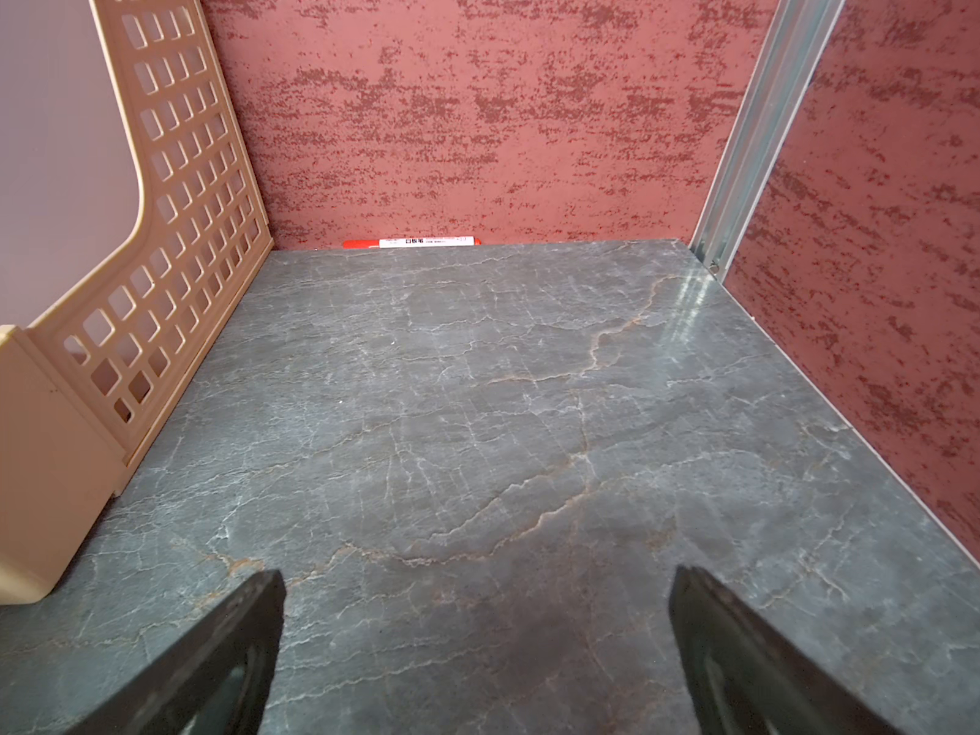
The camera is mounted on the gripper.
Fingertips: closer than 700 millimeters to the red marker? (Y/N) Y.
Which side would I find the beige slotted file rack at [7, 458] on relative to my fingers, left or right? Left for the beige slotted file rack.
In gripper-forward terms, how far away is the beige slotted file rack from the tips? That'd be 67 millimeters.
